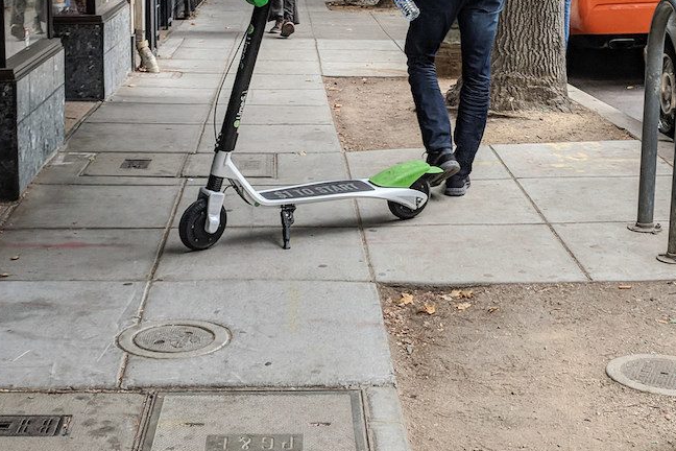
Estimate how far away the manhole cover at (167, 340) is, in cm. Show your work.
Opposite edges: (116, 344), (231, 335)
Real size ~ 38.9 cm
Size in the image = sqrt((231 - 116)**2 + (344 - 335)**2) = 115 px
Focal length ~ 1160 px
Depth = focal length * real size / size in the image = 1160 * 38.9 / 115 = 392.4 cm
